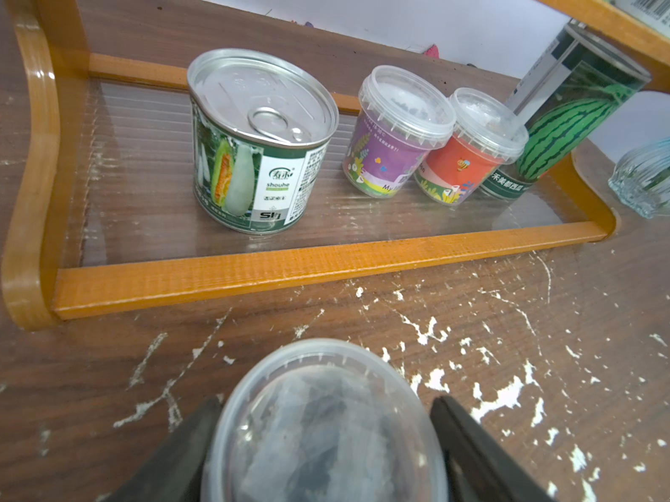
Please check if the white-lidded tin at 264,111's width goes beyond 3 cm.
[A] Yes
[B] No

A

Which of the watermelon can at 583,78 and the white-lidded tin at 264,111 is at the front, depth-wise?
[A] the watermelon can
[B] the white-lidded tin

B

